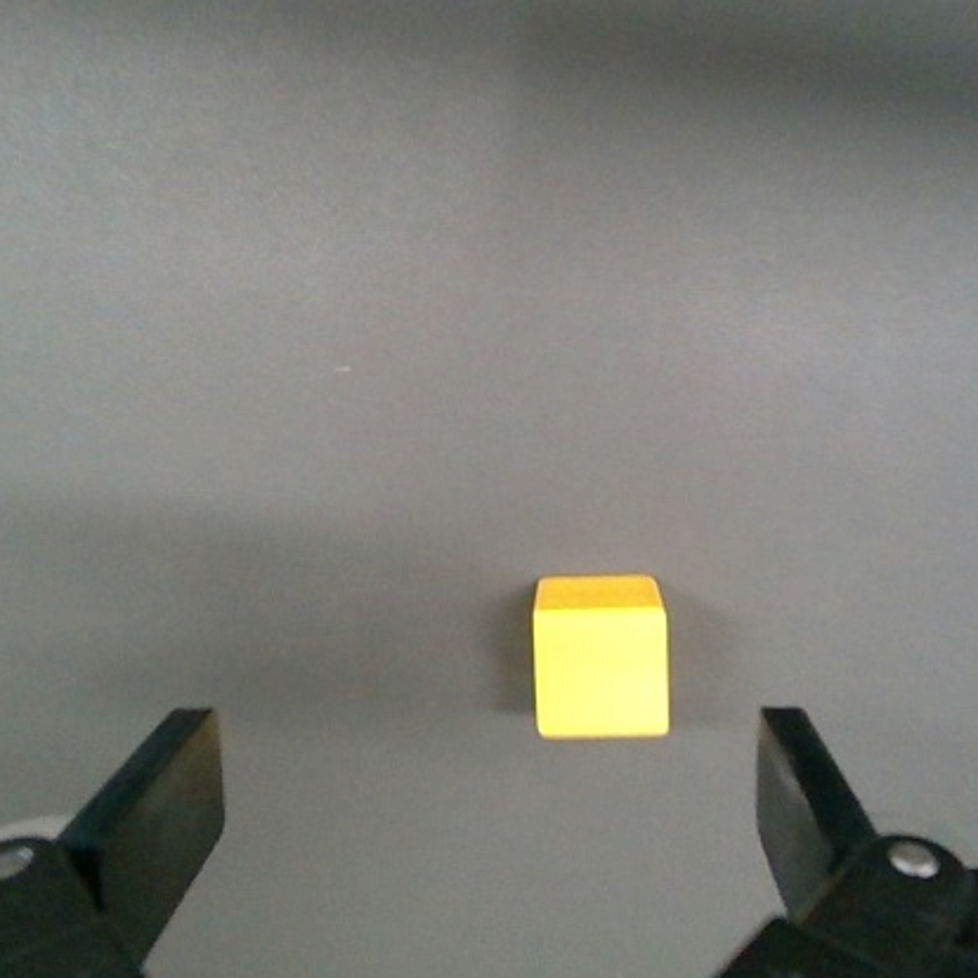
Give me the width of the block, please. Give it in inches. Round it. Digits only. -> 2
